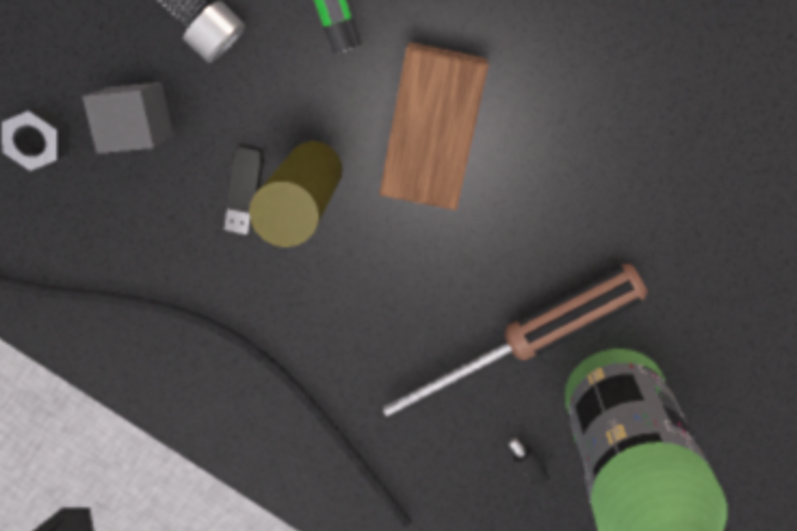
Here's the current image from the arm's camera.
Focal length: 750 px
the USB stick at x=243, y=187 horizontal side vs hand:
left
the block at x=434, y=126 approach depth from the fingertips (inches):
10.5
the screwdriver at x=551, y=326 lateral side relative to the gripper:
right
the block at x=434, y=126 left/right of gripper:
left
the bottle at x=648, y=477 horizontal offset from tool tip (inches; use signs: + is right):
3.2
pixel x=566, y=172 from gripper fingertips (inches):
11.8
